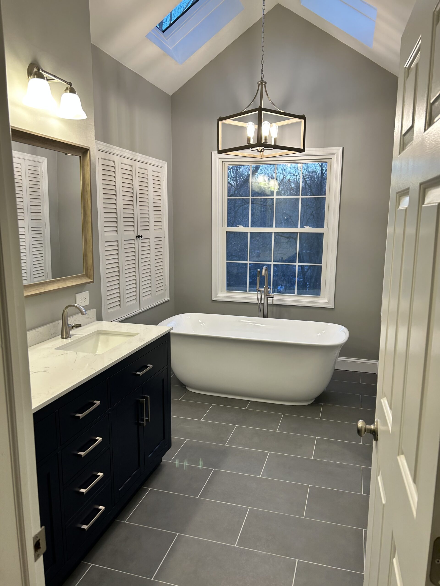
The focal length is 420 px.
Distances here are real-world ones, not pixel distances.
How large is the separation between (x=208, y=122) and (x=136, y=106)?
0.92 metres

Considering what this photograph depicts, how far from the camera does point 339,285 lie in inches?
178

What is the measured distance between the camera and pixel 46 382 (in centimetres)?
185

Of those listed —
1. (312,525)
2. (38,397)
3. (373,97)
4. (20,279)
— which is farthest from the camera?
(373,97)

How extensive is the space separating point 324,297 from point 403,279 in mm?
3674

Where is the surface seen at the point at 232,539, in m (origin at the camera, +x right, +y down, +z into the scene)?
(0.06, 1.26, 2.17)

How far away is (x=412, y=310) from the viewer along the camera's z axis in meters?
0.88

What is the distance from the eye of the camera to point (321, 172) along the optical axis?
4.46m

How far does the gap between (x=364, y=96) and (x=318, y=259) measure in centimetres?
166

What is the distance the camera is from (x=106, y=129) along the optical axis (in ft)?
11.6

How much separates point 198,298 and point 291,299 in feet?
3.55

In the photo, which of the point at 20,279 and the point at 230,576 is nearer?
the point at 20,279

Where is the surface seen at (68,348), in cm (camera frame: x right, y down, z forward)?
(-90, 33, 252)

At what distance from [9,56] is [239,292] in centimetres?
325

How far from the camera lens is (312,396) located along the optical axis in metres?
3.72

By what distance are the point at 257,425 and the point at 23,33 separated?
9.85ft

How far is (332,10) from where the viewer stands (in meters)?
3.72

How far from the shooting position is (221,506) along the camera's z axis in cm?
242

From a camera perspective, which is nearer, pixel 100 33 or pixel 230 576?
pixel 230 576

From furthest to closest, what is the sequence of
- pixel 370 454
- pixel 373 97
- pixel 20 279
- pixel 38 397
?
pixel 373 97 > pixel 370 454 > pixel 38 397 > pixel 20 279

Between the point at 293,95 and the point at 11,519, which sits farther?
the point at 293,95

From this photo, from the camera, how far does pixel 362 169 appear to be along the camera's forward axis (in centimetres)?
427

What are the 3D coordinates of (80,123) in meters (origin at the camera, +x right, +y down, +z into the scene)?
(-0.91, -1.11, 2.77)
